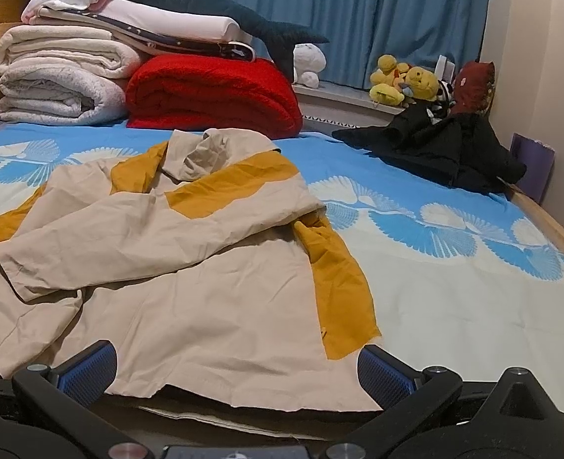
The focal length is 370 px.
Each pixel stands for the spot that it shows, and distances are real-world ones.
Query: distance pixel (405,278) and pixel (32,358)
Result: about 0.542 meters
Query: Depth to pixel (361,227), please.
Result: about 0.738 meters
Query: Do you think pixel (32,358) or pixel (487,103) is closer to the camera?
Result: pixel (32,358)
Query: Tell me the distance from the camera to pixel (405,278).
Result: about 0.592 meters
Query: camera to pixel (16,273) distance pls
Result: about 0.363 meters
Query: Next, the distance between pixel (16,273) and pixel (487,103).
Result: about 1.889 meters
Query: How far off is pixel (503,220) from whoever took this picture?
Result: about 0.966 meters
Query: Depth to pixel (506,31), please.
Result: about 1.368 meters
